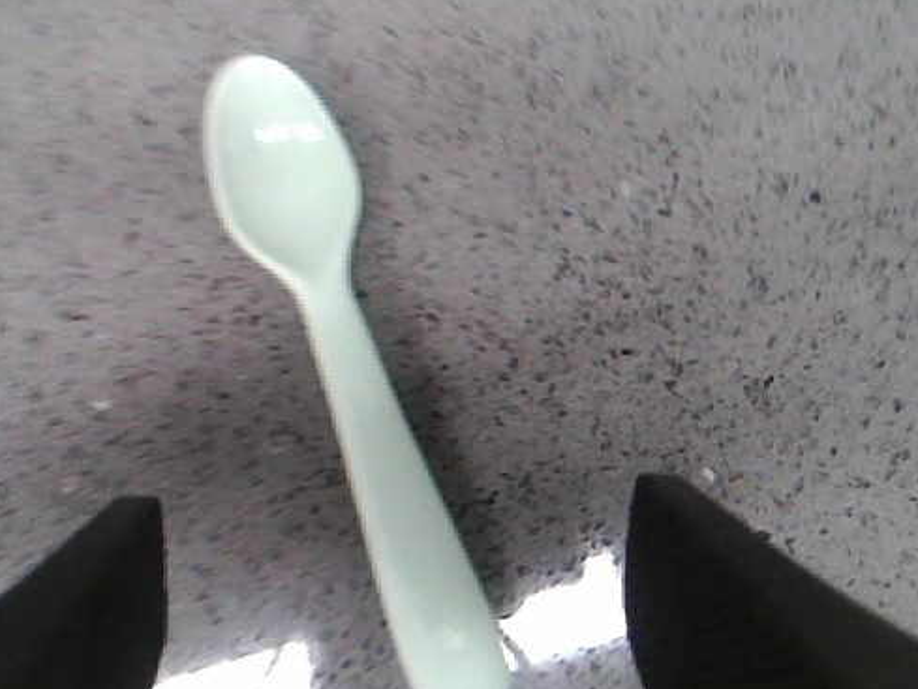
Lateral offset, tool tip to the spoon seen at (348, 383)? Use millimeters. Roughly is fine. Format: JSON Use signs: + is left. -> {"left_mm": 9}
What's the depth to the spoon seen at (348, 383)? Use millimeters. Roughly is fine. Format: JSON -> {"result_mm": 216}
